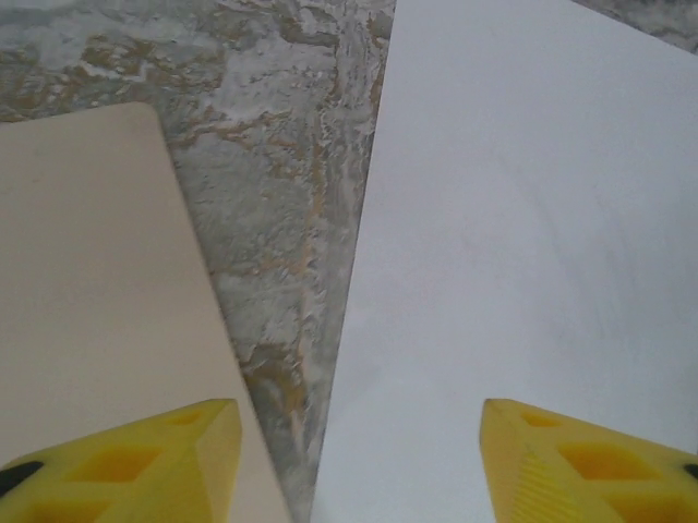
> Is the spot at pixel 669,384 in front of the spot at pixel 429,449, as seen from the camera?
A. Yes
B. No
B
> Relative to the camera, is the spot at pixel 506,122 farther off than the spot at pixel 140,470?
A. Yes
B. No
A
> At what distance from the camera does the spot at pixel 209,359 appear?
A. 7.1 cm
B. 10.6 cm
C. 23.6 cm
D. 15.8 cm
D
> Guess how far the spot at pixel 39,62 is from the lens.
A. 15.1 cm
B. 30.2 cm
A
> Find the depth of the spot at pixel 466,137.
A. 9.2 cm
B. 2.0 cm
C. 20.0 cm
D. 4.3 cm
C
> Estimate the real-world distance between the spot at pixel 429,449 and the spot at pixel 140,470.
A. 26.8 cm
B. 50.6 cm
C. 7.5 cm
D. 14.2 cm
D
